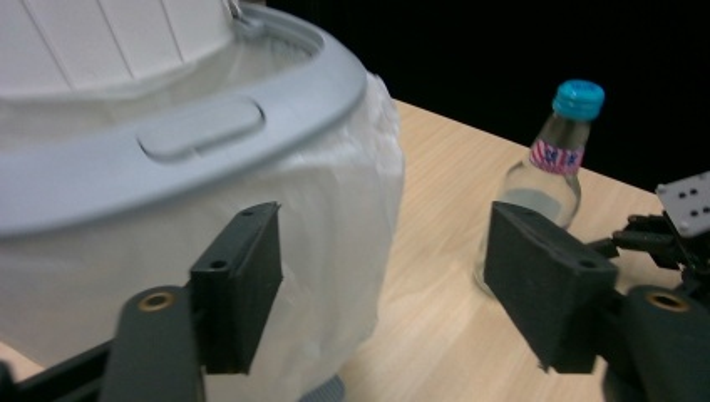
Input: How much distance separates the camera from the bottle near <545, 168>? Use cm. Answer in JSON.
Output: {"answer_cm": 26.9}
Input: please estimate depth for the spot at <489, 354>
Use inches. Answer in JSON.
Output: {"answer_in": 12.7}
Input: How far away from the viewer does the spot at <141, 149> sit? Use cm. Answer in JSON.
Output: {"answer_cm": 11.7}
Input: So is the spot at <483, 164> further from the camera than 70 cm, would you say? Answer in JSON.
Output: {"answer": false}
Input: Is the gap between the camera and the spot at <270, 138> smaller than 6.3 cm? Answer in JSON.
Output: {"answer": false}
